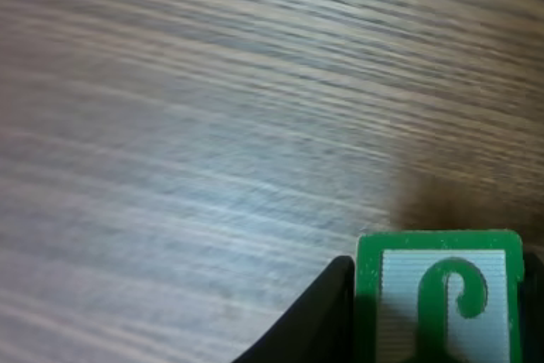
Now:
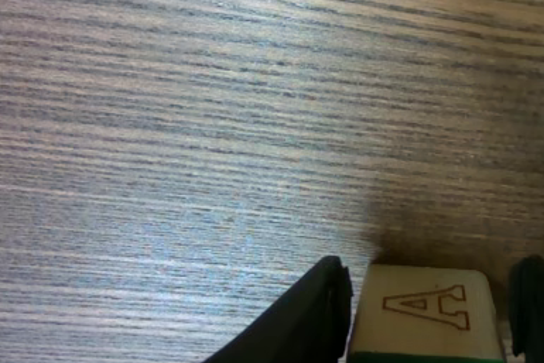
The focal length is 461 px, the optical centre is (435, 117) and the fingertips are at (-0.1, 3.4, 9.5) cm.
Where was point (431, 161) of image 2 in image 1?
[533, 119]
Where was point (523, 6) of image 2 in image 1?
out of view
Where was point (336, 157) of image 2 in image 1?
[441, 103]
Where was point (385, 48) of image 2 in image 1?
[505, 0]
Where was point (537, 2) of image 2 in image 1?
out of view
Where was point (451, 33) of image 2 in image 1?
out of view
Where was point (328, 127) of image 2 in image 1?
[438, 73]
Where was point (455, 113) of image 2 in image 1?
out of view
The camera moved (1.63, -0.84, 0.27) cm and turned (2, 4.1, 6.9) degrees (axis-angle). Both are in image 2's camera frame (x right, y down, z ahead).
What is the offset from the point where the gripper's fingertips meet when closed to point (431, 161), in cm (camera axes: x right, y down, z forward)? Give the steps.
In image 1: (533, 119)
Lens distortion: small
Corrected for the turn = (533, 119) rotated by (-2, -4.1, -6.9) degrees = (500, 125)
Disparity in x = 500 - 431 = 69 px
Pixels from centre = 500 - 435 = 65 px
Depth = (focal length * move right - pixels from centre * move ahead) / disparity = (461 * 1.63 - 65 * 0.27) / 69 = (751.43 - 17.55) / 69 = 733.88 / 69 = 10.6 cm
Right of the camera = (x - centre x) * depth / focal length = (431 - 435) * 10.6 / 461 = -0.1 cm
Down from the camera = (y - centre y) * depth / focal length = (161 - 117) * 10.6 / 461 = 1.0 cm
Offset = (right, down, depth) - fingertips = (-0.1, 1.0, 10.6) - (-0.1, 3.4, 9.5) = (0.0, -2.4, 1.1) cm
If I closed now, would that point be between the fingertips? no
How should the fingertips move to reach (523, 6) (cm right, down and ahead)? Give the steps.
In image 1: out of view, so can't triangulate
Depth by eye ≈ 9.9 cm
Right of the camera = (x - centre x) * depth / focal length = (523 - 435) * 9.9 / 461 = 1.9 cm
Down from the camera = (y - centre y) * depth / focal length = (6 - 117) * 9.9 / 461 = -2.4 cm
Offset = (right, down, depth) - fingertips = (1.9, -2.4, 9.9) - (-0.1, 3.4, 9.5) = (2.0, -5.8, 0.4) cm
If I closed now, would that point be between the fingertips? no
